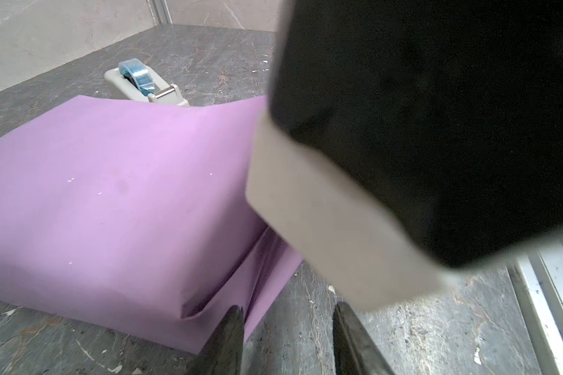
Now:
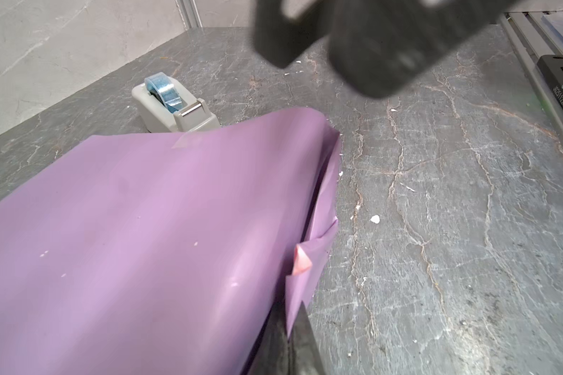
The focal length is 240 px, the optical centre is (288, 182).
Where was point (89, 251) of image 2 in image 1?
[90, 177]
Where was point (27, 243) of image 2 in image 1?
[28, 177]
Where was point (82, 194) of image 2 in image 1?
[74, 145]
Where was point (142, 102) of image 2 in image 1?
[116, 84]
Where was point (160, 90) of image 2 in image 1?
[134, 74]
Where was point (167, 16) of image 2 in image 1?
[136, 9]
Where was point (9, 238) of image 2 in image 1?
[8, 175]
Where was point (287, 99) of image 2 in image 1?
[253, 92]
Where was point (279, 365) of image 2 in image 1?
on the gripper
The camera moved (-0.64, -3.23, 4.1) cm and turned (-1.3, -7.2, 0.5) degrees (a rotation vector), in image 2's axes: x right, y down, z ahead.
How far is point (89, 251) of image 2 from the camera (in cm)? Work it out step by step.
Match in image 1: (90, 177)
Lens distortion: small
Corrected for the turn = (90, 177) rotated by (1.3, 7.2, -0.5) degrees = (136, 174)
Parallax in y = 174 − 251 = -77 px
Pixels from centre = 174 − 182 = -8 px
Depth = (focal length × move down − pixels from centre × move ahead) / parallax = (240 × (-3.23) − (-8) × 4.1) / (-77) = (-775.2 − (-32.8)) / (-77) = -742.4 / (-77) = 9.6 cm
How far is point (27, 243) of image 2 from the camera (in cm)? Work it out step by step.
Match in image 1: (28, 177)
Lens distortion: small
Corrected for the turn = (28, 177) rotated by (1.3, 7.2, -0.5) degrees = (86, 174)
Parallax in y = 174 − 243 = -69 px
Pixels from centre = 174 − 182 = -8 px
Depth = (focal length × move down − pixels from centre × move ahead) / parallax = (240 × (-3.23) − (-8) × 4.1) / (-69) = (-775.2 − (-32.8)) / (-69) = -742.4 / (-69) = 10.8 cm
